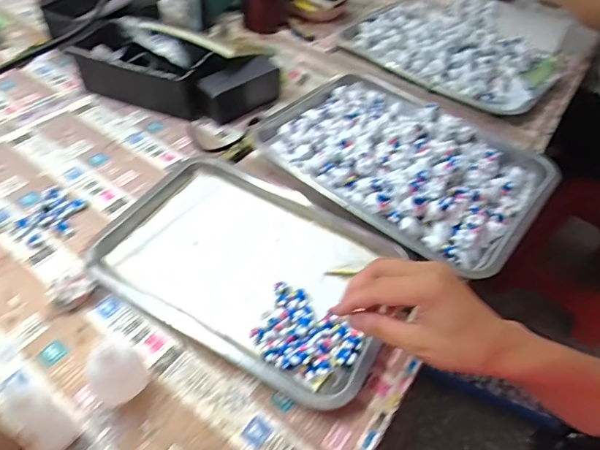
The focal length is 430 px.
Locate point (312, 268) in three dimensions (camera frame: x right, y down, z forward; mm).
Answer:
(14, 48, 480)

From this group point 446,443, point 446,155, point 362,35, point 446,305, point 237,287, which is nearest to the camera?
point 446,305

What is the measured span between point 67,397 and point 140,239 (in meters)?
0.17

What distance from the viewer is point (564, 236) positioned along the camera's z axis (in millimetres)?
1387

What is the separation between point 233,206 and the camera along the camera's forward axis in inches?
20.55

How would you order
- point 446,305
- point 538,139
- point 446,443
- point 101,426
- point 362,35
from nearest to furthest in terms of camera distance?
1. point 446,305
2. point 101,426
3. point 538,139
4. point 362,35
5. point 446,443

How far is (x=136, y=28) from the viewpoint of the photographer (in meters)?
0.67

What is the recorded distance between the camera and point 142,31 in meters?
0.66

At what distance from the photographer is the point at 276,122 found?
2.005 ft

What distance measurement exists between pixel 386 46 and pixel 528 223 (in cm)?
40.3

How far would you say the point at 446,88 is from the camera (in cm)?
64.5

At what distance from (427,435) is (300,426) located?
809 millimetres

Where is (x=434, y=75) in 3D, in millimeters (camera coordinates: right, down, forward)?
(205, -228, 658)

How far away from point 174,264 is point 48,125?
319mm

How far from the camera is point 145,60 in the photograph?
0.62 metres

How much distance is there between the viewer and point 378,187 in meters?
0.50

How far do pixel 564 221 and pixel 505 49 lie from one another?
0.81m

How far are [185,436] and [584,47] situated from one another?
0.85m

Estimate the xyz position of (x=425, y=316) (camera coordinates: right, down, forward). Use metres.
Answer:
(0.092, 0.067, 0.317)

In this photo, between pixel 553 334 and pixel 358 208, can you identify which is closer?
pixel 358 208

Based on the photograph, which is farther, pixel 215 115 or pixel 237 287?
pixel 215 115

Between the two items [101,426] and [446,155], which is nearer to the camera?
[101,426]

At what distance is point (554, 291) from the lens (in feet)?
3.97
